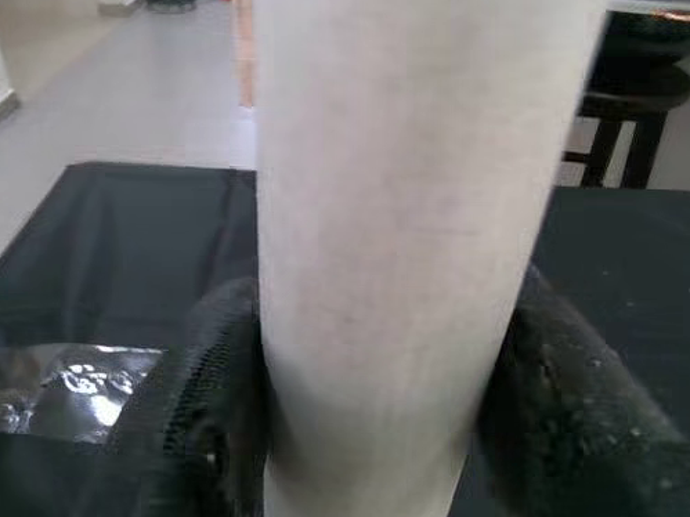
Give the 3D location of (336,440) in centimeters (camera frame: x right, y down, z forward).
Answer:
(-0.1, 2.3, 7.2)

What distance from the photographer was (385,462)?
0.074 meters

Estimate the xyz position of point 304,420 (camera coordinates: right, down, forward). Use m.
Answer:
(-0.005, 0.021, 0.073)

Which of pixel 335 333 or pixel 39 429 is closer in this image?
pixel 335 333

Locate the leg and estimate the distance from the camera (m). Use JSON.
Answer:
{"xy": [401, 249], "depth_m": 0.056}

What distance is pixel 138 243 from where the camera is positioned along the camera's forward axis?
420 mm

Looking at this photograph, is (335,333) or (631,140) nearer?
(335,333)

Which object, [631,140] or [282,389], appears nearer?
[282,389]

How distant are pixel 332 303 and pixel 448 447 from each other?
3.1 cm

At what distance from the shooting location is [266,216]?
0.209ft

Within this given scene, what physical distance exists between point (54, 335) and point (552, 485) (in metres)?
0.353

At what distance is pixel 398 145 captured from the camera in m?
0.052

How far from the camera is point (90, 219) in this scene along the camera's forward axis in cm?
43.6

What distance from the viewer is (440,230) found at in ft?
0.183

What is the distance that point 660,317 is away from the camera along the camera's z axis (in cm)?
40.5

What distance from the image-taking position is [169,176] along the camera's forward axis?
49.1 cm

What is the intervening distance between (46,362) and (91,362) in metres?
0.027
